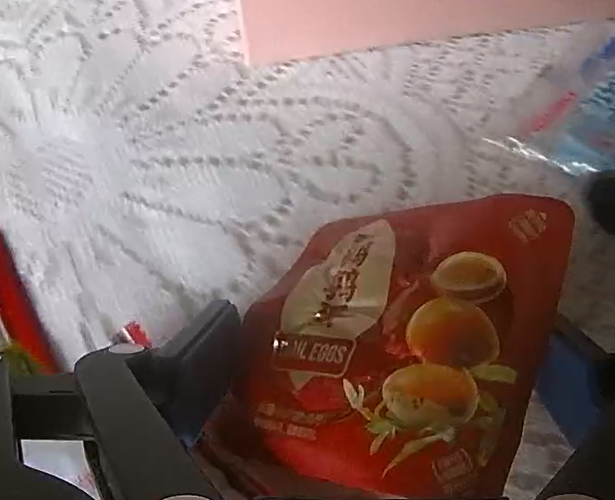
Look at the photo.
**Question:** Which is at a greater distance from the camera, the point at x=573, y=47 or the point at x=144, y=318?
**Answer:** point at x=573, y=47

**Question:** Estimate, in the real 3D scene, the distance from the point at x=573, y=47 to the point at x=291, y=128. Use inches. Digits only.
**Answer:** 4.4

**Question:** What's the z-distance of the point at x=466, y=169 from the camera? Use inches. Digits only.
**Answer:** 7.7

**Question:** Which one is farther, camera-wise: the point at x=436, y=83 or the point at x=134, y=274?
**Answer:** point at x=436, y=83

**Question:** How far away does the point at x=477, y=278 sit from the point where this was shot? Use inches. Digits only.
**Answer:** 5.0

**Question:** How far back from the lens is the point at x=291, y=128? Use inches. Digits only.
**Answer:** 8.2

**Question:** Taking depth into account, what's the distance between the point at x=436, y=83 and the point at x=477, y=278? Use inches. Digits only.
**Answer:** 4.3

